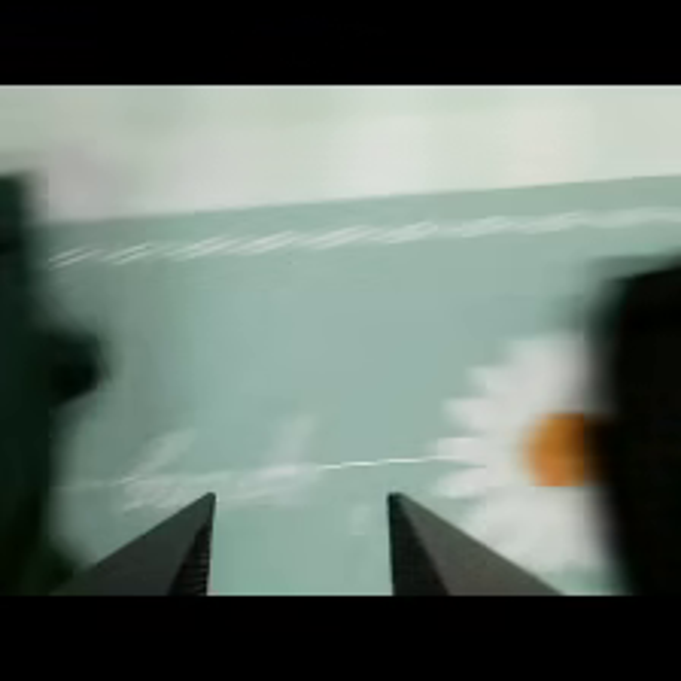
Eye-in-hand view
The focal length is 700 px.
Question: Estimate, in the real 3D scene, the distance from the point at (25, 530) to the point at (597, 503). [cm] Roughly is fine. Digits only.
Answer: 30

Question: What's the camera depth reading for the point at (621, 418), in cm? Roughly is fine. Digits only.
Answer: 36

Question: distance camera the point at (247, 220)
[cm] Roughly is fine. Digits only.
Answer: 38

Question: I'm checking: the point at (25, 530) further than 90 centimeters from the camera? (yes/no)
Answer: no

Question: What's the depth to the point at (597, 503), in cm? Roughly is fine. Digits only.
Answer: 36

